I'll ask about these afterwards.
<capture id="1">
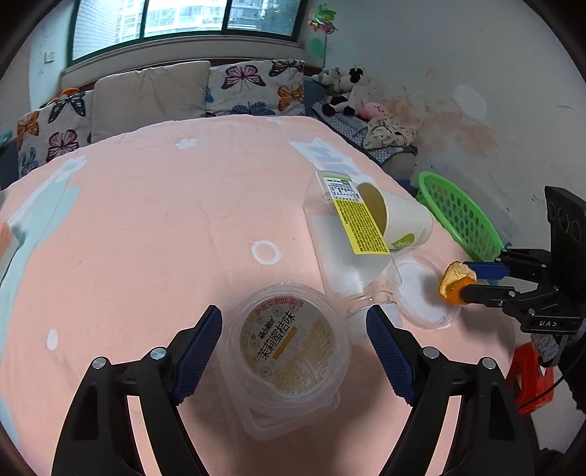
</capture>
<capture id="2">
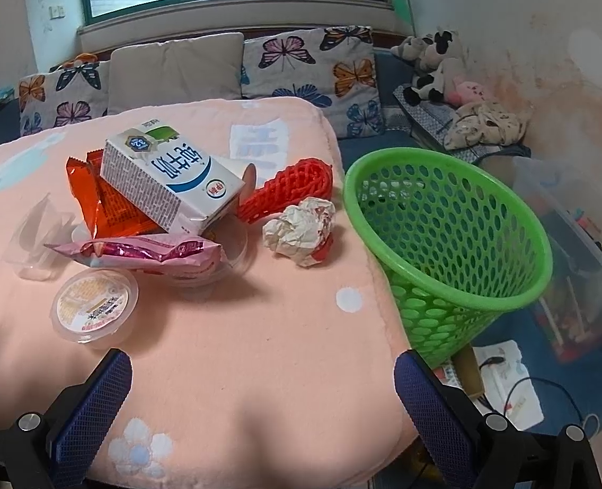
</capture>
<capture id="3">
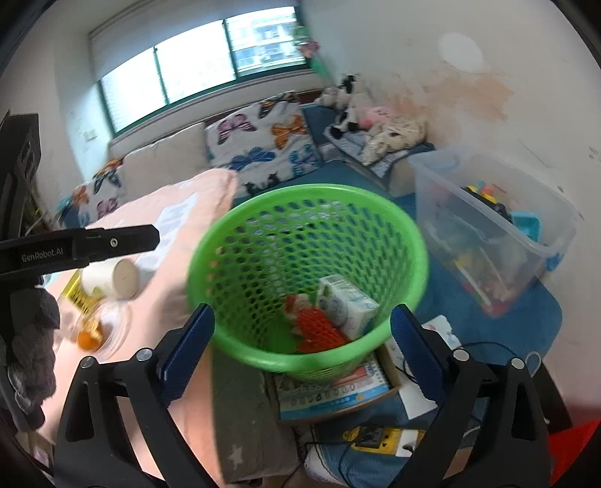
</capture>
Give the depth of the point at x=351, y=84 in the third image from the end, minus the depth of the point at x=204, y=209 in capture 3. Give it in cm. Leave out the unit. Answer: 64.0
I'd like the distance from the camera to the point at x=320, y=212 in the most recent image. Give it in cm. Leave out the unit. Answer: 36.2
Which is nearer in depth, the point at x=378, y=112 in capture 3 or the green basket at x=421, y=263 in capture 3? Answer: green basket at x=421, y=263 in capture 3
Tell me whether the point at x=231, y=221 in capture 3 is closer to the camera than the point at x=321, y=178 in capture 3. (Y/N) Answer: Y
